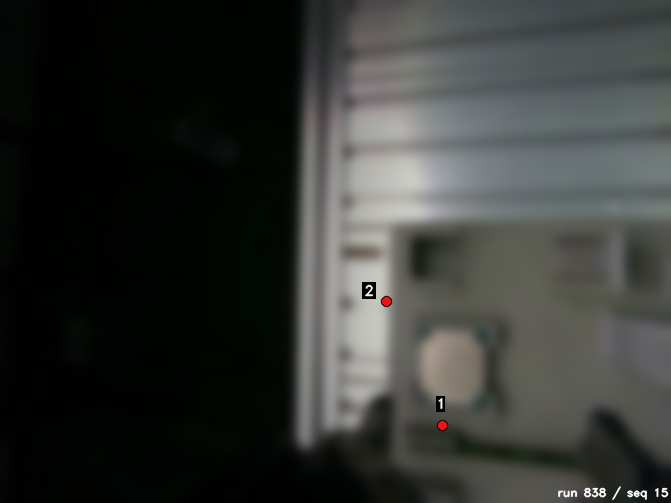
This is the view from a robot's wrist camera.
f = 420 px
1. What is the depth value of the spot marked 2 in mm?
Depth: 311 mm.
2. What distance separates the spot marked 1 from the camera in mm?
Around 288 mm.
